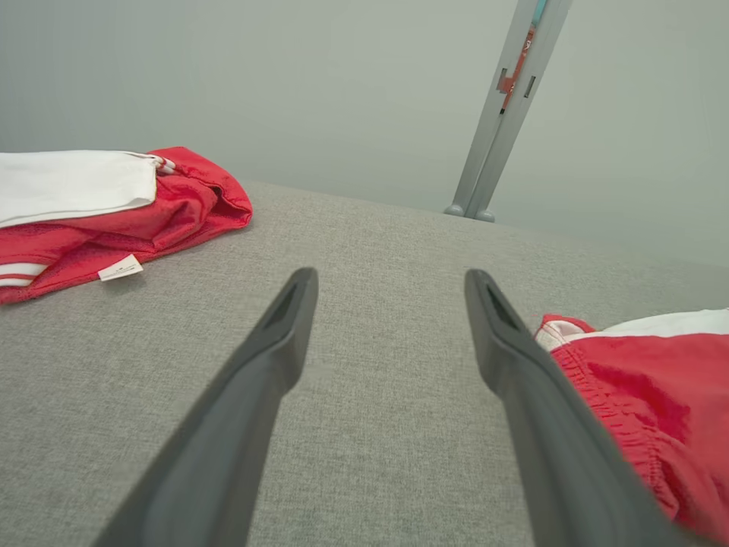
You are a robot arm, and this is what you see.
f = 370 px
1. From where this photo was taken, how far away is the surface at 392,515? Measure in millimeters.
Approximately 185 millimeters.
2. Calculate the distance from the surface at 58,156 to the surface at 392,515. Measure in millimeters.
Approximately 339 millimeters.
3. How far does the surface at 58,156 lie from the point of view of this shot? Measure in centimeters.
That's 28.2 centimeters.
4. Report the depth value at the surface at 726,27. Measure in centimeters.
Roughly 51.9 centimeters.
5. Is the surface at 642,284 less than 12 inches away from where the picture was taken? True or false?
False.
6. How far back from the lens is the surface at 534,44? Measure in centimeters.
About 56.3 centimeters.
